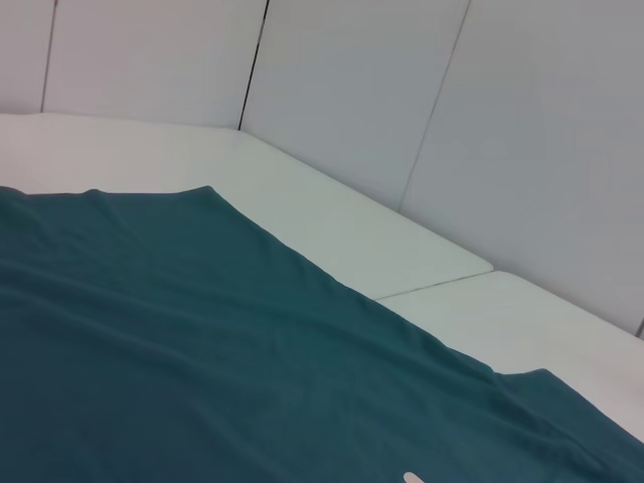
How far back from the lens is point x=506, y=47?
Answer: 33.7 in
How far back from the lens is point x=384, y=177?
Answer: 39.5 in
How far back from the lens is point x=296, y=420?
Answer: 16.2 in
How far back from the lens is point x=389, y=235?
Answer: 33.7 in
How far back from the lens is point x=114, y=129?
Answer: 37.1 in
